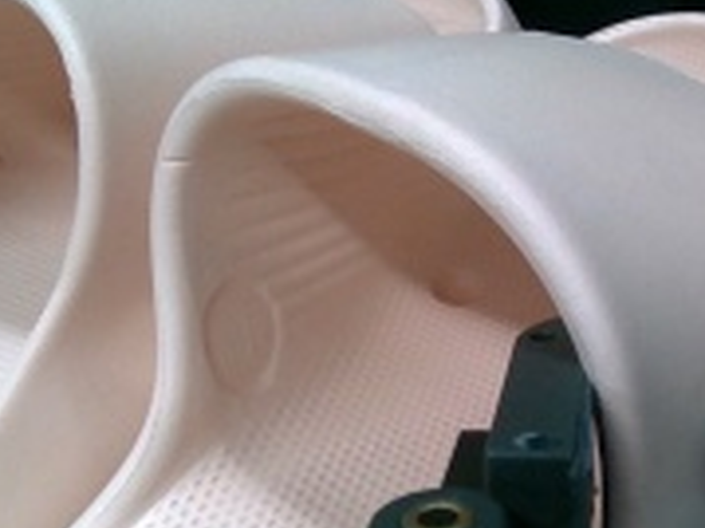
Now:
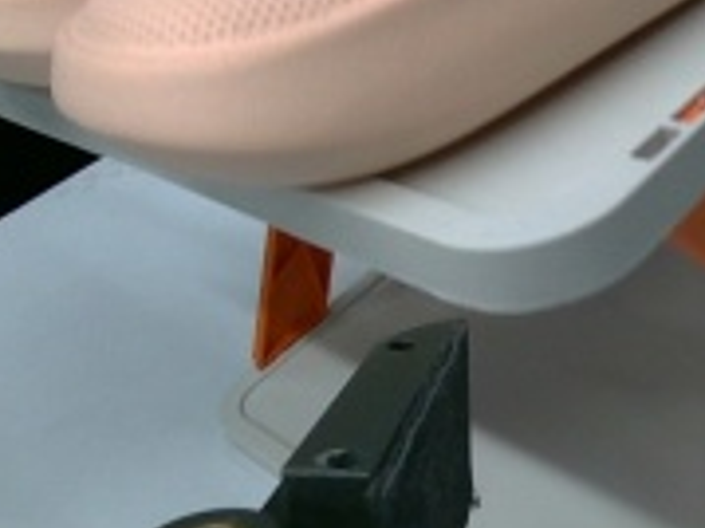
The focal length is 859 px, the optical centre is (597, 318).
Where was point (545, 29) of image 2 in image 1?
out of view
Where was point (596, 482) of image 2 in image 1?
out of view
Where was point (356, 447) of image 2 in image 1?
on the gripper
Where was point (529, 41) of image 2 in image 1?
out of view
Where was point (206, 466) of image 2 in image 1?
out of view
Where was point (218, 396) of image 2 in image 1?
out of view
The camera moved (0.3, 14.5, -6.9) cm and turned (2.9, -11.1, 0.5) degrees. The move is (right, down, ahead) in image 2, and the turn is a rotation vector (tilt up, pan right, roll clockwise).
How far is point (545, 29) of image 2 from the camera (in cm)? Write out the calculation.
Match in image 1: out of view, so can't triangulate
Depth ~ 15.2 cm
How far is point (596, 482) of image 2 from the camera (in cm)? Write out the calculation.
Match in image 1: out of view, so can't triangulate
Depth ~ 30.1 cm
